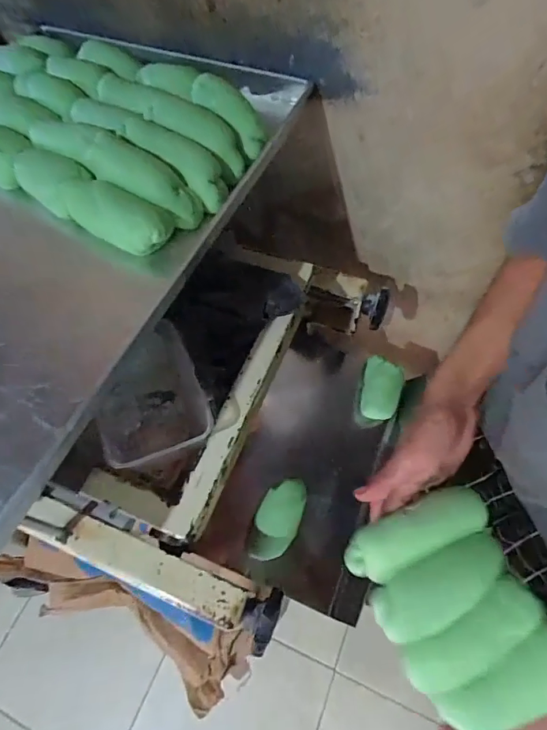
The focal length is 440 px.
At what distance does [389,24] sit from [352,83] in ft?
0.248

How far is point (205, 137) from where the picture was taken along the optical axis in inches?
19.12

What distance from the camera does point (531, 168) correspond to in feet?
1.712

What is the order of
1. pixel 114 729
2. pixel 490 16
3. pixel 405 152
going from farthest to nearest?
pixel 114 729, pixel 405 152, pixel 490 16

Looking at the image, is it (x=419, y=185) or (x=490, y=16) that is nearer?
(x=490, y=16)

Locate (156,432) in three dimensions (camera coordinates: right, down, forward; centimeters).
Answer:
(-14.5, 8.3, 54.8)

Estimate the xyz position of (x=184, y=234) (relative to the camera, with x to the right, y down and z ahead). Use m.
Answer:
(-0.095, -0.140, 0.473)

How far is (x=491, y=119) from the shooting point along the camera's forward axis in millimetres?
502

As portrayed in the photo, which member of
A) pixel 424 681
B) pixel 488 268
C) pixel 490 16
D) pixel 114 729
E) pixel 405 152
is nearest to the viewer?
pixel 424 681

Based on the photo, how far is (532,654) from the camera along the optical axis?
33.4 cm

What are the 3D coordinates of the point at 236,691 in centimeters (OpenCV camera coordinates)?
(-8.9, 78.9, 106.7)

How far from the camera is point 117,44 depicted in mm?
620

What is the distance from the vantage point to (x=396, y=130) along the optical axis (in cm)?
54.2

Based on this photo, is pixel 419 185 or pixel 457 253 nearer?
pixel 419 185

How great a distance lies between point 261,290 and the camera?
58.1 cm

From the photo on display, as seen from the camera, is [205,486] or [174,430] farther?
[174,430]

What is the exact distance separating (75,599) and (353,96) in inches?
45.64

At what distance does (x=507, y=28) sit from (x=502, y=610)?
52.5 cm

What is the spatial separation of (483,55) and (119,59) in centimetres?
44.4

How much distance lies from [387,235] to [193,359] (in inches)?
15.58

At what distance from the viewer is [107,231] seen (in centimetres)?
44.5

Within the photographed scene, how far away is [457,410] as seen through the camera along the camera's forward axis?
39.2cm

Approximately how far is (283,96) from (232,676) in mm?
1227
